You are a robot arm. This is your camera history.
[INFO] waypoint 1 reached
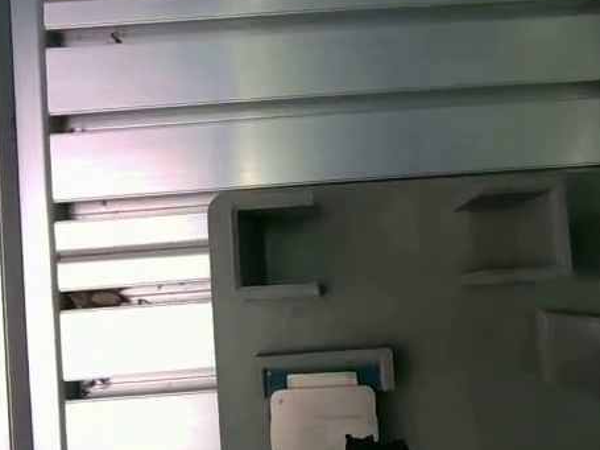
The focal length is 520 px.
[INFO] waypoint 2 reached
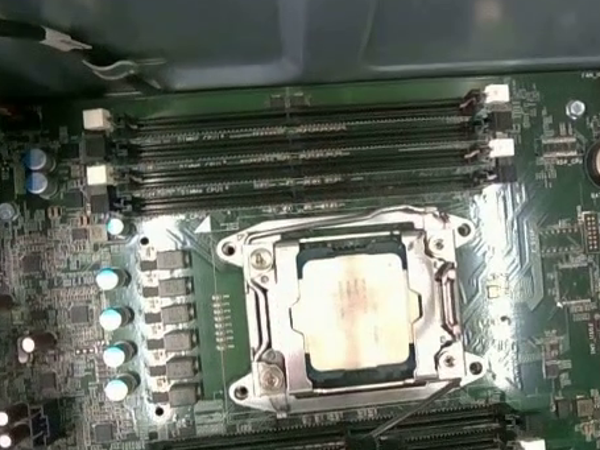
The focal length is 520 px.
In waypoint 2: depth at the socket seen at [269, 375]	20.1 cm
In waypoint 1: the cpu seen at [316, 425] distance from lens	20.5 cm
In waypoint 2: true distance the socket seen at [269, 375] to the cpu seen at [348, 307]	4.1 cm
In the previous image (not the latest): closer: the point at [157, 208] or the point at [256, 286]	the point at [256, 286]
